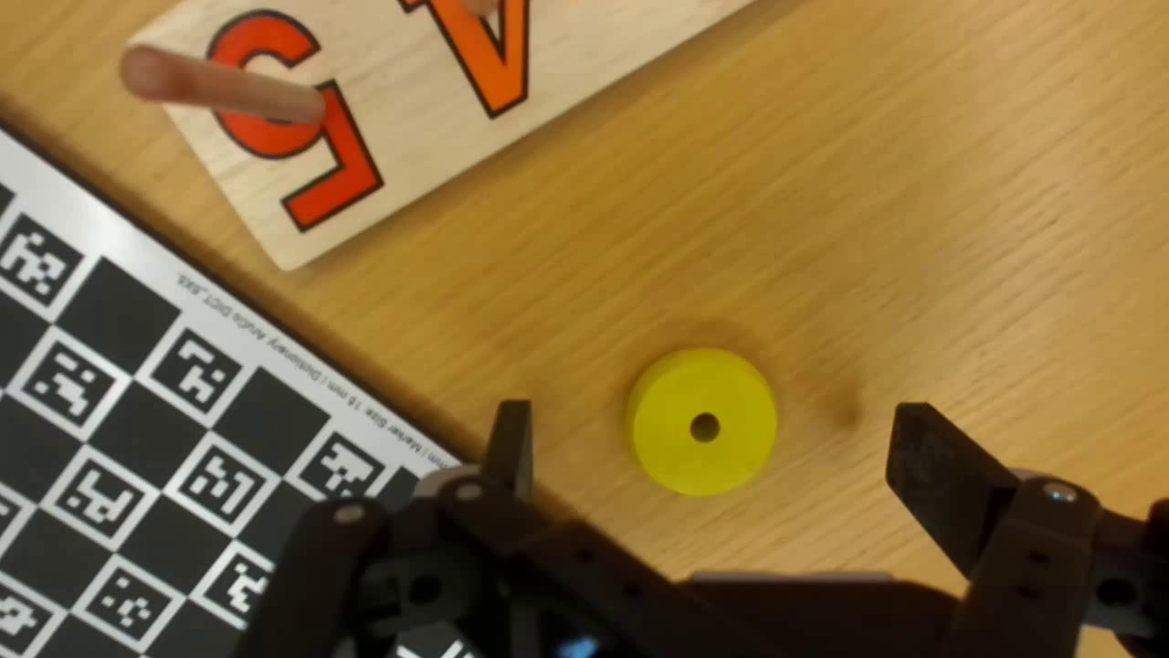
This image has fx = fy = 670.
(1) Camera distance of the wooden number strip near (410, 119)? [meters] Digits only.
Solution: 0.136
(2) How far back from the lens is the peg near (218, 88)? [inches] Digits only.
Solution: 3.8
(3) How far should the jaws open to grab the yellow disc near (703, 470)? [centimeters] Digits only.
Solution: 3.6
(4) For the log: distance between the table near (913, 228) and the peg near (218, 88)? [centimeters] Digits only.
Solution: 14.2
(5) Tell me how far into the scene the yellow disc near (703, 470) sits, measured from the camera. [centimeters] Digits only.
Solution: 16.4
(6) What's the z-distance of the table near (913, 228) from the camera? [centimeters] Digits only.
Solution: 15.6
